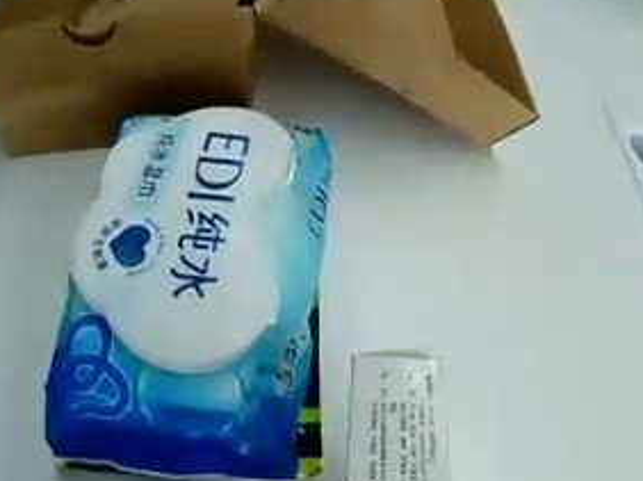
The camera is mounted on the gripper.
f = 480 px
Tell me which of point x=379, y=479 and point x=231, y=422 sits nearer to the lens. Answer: Point x=379, y=479
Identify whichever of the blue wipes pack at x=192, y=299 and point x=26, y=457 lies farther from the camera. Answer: Point x=26, y=457
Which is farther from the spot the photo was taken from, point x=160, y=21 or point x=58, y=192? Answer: Point x=58, y=192
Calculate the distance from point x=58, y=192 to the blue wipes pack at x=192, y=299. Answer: Approx. 15.0 cm
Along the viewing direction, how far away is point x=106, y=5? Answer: Approx. 32.4 cm
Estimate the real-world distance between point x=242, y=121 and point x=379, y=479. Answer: Approx. 14.5 cm
